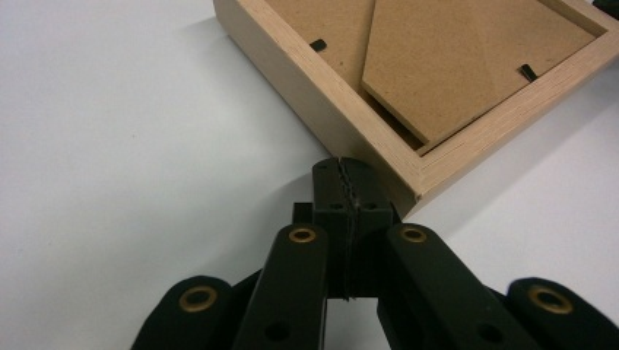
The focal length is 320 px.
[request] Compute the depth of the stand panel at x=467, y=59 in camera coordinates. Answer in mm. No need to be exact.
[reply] ~109 mm
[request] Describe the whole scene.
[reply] A black gripper reaches in from the bottom of the view toward the corner of a light wooden frame. The frame has a brown fiberboard back with a separate flat piece on it and small black tabs along the inside edge. Everything is set against a plain white surface.
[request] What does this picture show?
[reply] It shows a black gripper next to the corner of a wooden frame with a brown board back, on a white surface.
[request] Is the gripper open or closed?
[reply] Closed, or very nearly so.
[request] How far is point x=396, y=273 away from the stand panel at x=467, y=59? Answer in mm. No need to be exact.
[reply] ~85 mm
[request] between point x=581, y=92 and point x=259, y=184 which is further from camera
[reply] point x=581, y=92
